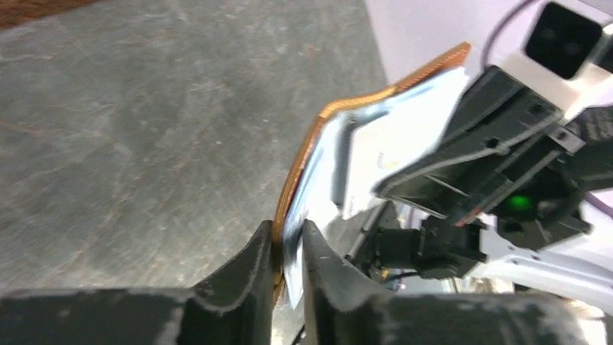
Quick sanity check: is the credit card at (399, 131) closer than 4 centimeters to the end effector tips? Write 1 for yes and 0 for no.

0

